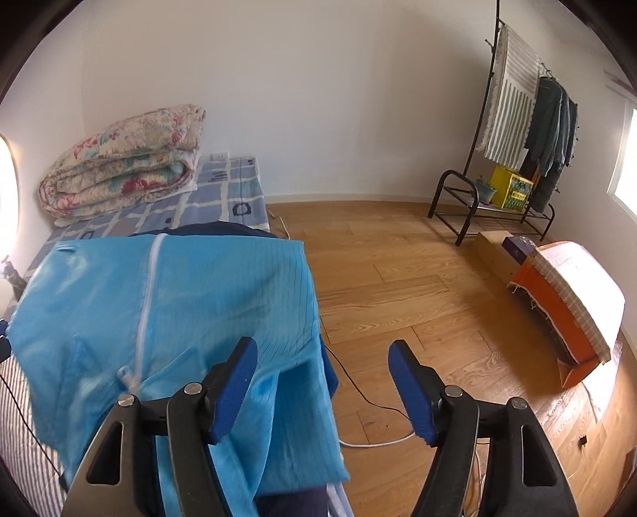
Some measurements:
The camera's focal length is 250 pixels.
more remote of the surface at (221,171) and the surface at (202,190)	the surface at (221,171)
estimated 3D distance, the surface at (280,108) to the surface at (202,190)	68 cm
the surface at (118,184) distance from viewpoint	63 cm
the surface at (280,108) minus the surface at (366,440) depth	57 cm
the surface at (264,262) depth (from camera)	23 cm
the surface at (410,150) depth value	151 cm
